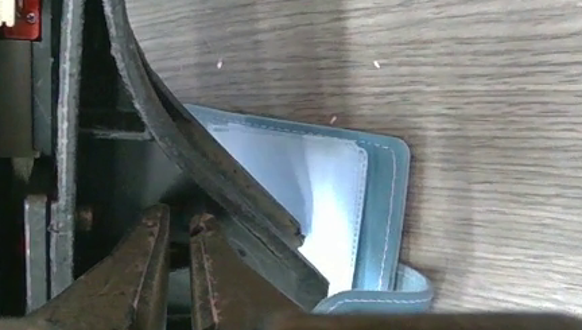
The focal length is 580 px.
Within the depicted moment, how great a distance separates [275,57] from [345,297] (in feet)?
0.270

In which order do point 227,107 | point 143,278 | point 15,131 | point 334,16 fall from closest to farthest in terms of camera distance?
point 143,278 → point 15,131 → point 334,16 → point 227,107

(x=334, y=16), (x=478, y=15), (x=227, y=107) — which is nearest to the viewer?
(x=478, y=15)

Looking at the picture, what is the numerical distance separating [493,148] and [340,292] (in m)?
0.061

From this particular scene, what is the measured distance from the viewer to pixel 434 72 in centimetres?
17.7

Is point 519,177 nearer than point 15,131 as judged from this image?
No

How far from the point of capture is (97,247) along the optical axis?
5.56 inches

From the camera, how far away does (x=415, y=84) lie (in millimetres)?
181

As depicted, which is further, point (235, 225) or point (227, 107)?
point (227, 107)

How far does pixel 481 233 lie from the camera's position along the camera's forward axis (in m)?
0.182

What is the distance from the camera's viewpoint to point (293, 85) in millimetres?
201

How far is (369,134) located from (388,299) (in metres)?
0.051

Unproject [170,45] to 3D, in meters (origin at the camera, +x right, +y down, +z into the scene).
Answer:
(-0.048, -0.047, 0.224)

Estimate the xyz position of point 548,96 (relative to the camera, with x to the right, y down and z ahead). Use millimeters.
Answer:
(66, -18, 164)

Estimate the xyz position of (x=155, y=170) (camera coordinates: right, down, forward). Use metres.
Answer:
(-0.033, 0.001, 0.139)

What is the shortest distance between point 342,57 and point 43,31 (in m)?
0.101

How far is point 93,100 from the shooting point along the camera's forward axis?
0.125 meters

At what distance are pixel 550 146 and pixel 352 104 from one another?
0.057 meters

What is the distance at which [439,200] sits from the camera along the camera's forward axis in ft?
0.609

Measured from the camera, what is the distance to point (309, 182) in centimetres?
19.6

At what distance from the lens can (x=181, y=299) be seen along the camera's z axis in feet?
0.509

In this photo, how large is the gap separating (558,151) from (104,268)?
12.4 centimetres

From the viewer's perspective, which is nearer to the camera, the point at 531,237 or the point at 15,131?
the point at 15,131
